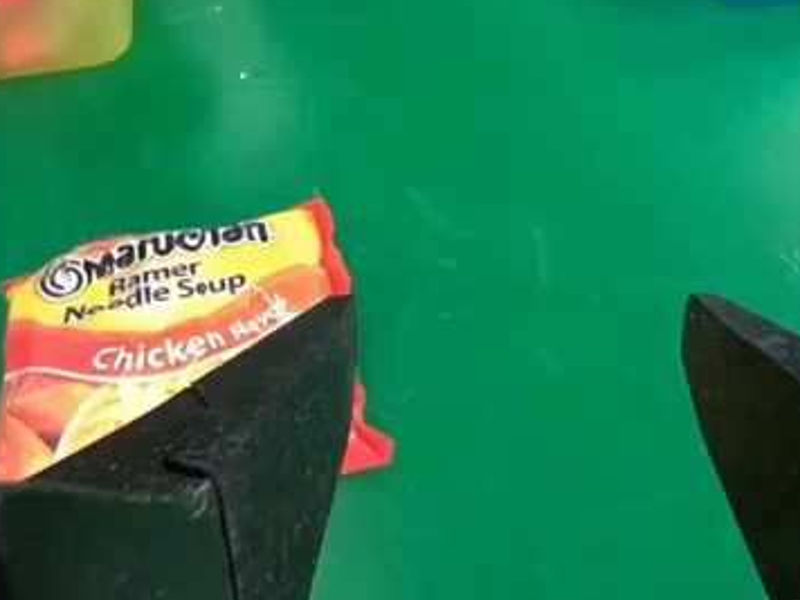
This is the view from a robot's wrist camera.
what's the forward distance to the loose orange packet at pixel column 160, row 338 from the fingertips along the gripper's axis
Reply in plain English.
About 0.132 meters along the axis.
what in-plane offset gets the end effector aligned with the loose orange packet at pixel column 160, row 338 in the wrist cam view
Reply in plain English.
It needs 0.121 meters to the left and 0.077 meters down.
